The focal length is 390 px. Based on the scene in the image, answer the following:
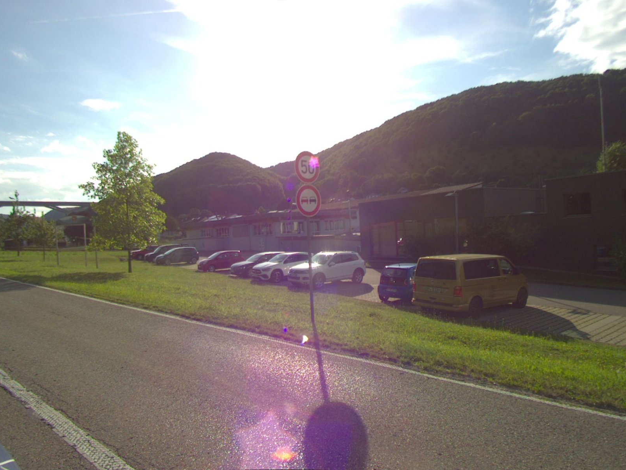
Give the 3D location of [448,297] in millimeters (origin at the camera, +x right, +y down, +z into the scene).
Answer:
(4198, 1897, 12552)

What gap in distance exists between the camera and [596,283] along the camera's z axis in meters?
19.2

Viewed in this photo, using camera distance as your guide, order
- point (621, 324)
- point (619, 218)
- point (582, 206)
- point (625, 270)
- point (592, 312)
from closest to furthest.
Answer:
point (621, 324) < point (592, 312) < point (625, 270) < point (619, 218) < point (582, 206)

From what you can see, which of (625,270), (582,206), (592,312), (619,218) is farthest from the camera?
(582,206)

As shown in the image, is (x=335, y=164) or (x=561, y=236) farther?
(x=561, y=236)

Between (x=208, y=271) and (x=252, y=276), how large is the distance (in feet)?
24.4

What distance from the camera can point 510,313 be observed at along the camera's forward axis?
44.4 feet

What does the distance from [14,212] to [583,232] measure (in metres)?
51.1

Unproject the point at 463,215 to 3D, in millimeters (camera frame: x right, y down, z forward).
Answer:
(10022, -1280, 27057)

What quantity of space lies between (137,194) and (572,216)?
80.2 ft

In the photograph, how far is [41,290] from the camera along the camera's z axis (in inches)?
430

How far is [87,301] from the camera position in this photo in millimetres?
8832

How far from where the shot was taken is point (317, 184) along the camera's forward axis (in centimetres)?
761

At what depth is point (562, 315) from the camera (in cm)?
1323

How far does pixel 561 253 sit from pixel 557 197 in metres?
2.99

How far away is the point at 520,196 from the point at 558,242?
697 cm

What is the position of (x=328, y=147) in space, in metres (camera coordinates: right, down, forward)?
(0.28, -1.56, 7.24)

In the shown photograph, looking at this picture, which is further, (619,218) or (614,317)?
(619,218)

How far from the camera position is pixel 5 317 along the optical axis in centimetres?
700

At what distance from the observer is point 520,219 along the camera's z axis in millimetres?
24178

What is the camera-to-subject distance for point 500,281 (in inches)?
539

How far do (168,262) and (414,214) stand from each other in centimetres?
2273

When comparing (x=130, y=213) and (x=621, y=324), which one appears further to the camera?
(x=130, y=213)
